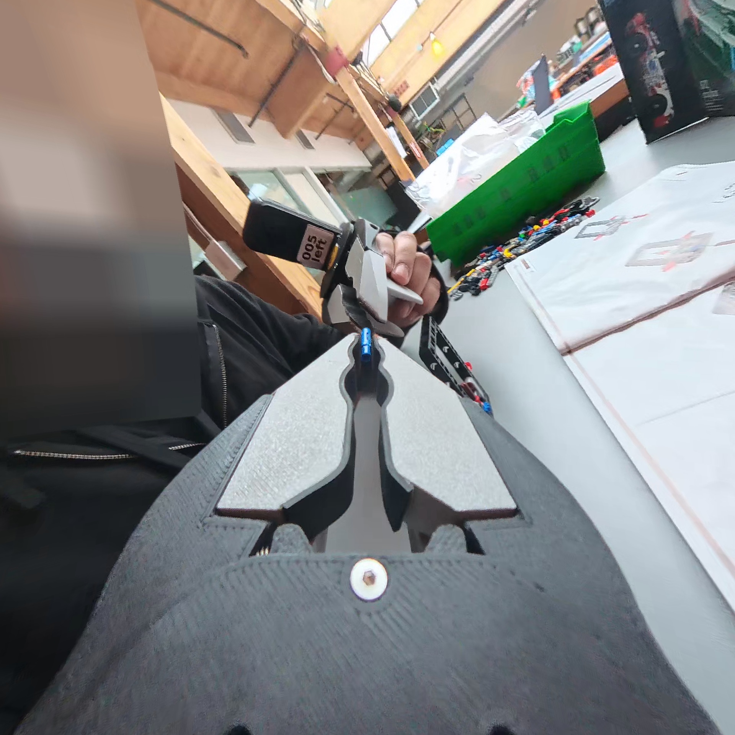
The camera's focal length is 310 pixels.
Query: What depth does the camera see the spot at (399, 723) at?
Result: around 3.7 centimetres
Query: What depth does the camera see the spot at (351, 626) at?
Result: around 4.5 centimetres
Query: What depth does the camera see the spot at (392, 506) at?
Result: around 7.5 centimetres
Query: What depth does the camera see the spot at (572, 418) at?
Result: around 19.0 centimetres
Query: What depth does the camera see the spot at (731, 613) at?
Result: around 9.8 centimetres
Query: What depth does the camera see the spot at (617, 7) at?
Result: around 38.8 centimetres
